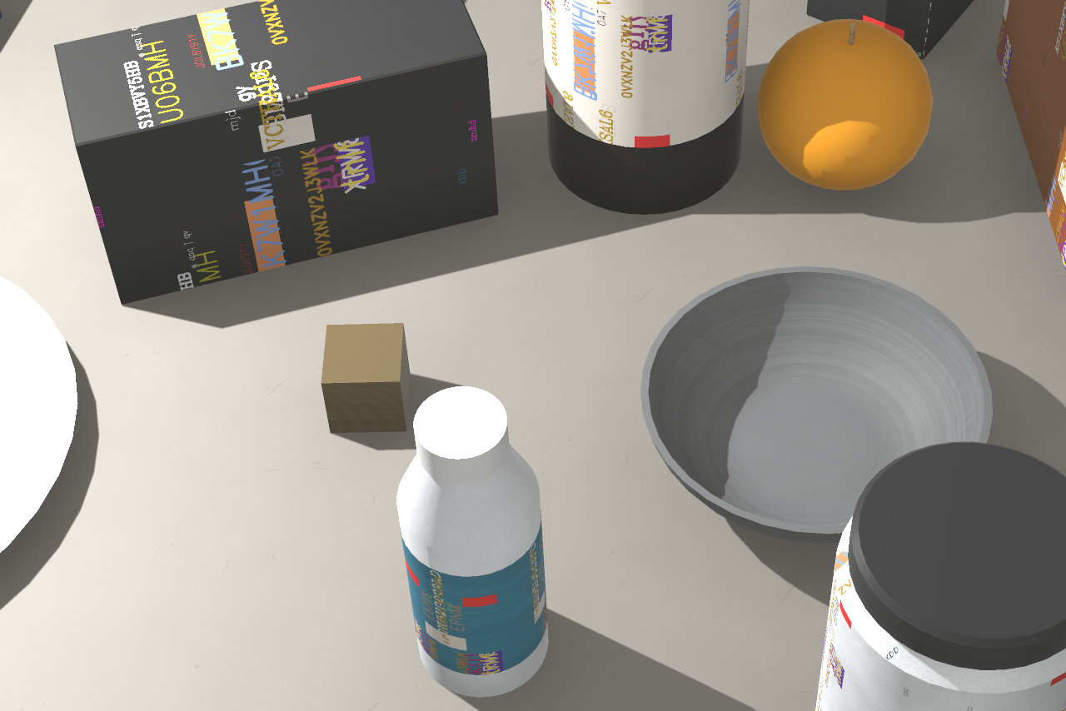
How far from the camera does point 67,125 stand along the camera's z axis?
2.998 feet

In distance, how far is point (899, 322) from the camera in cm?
77.8

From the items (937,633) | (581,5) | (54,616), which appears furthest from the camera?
(581,5)

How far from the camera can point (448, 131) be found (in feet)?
2.681

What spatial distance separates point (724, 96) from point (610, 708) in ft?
0.905

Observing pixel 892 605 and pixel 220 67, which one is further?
pixel 220 67

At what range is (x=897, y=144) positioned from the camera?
82.4cm

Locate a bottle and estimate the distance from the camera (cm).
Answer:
(473, 547), 63.3 cm

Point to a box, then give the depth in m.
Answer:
(278, 135), 0.792 m

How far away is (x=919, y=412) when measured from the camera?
767 mm

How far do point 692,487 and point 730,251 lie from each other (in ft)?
0.533

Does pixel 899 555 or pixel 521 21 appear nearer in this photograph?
pixel 899 555

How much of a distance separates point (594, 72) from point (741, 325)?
0.122m

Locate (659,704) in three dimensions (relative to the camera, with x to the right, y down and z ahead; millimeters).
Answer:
(45, 125, 695)

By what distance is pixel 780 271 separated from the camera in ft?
2.569

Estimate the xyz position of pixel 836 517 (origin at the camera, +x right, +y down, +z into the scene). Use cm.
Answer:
(11.6, 6.2, 74.1)

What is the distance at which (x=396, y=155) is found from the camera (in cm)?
81.9

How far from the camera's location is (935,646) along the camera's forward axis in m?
0.539

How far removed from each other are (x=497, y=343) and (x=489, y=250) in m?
0.055
